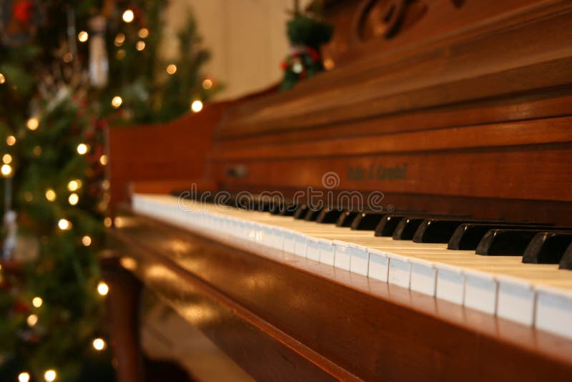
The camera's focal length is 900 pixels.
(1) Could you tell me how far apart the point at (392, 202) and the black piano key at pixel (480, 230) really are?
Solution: 26.9 centimetres.
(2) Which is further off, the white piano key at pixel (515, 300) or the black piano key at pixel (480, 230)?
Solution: The black piano key.
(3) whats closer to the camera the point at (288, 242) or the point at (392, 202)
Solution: The point at (288, 242).
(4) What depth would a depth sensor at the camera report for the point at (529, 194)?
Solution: 66.5 centimetres.
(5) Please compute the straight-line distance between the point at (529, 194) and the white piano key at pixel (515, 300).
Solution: 23.6 centimetres.
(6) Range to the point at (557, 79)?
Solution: 64.7 centimetres.
